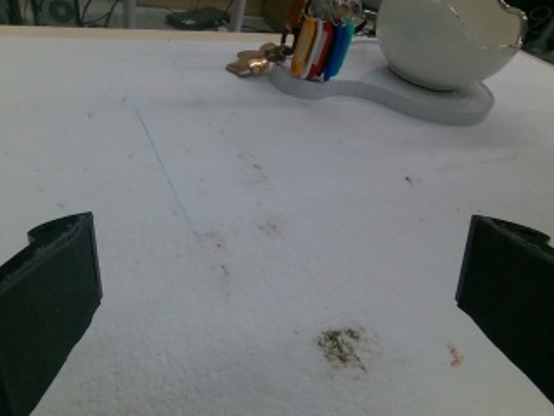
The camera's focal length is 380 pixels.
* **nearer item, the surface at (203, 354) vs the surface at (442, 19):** surface at (203, 354)
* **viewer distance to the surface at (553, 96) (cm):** 52.5
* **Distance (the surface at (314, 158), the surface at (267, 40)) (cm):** 26.7
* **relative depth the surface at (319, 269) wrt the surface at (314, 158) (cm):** -7.6
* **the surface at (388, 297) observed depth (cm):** 20.1
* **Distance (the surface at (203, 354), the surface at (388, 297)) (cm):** 10.1
